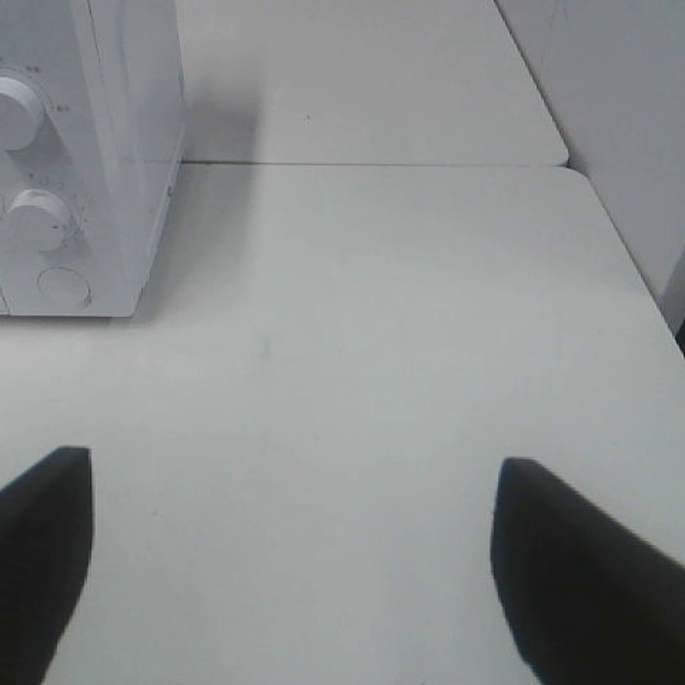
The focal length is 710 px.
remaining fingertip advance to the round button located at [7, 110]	31.6 cm
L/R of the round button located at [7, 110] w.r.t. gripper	left
